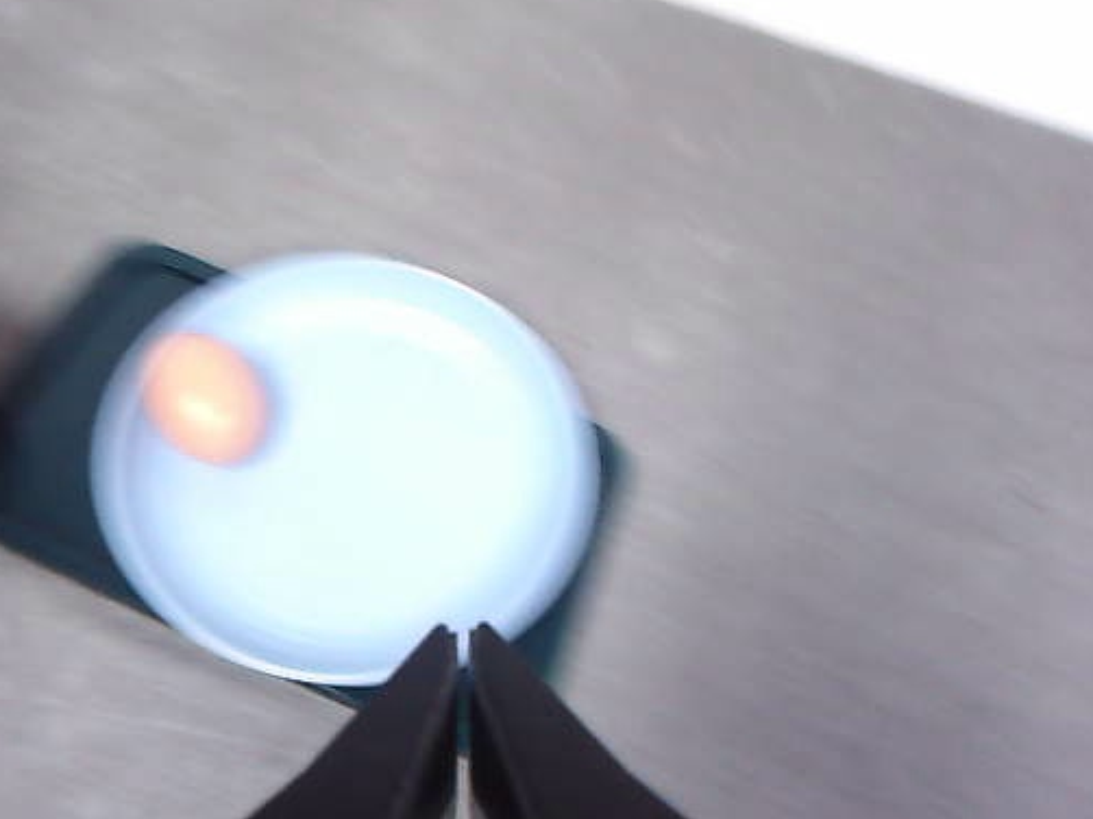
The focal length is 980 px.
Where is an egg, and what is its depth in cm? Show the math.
Location: (205, 397)
Edges: (205, 336), (205, 460)
Span in the image = 460 - 336 = 124 px
Real span ≈ 5.2 cm
Depth = focal length × real span / span in the image = 980 × 5.2 / 124 = 41.1 cm
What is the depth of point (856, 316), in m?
0.525
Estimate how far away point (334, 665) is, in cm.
37.5
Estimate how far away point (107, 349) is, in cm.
45.1
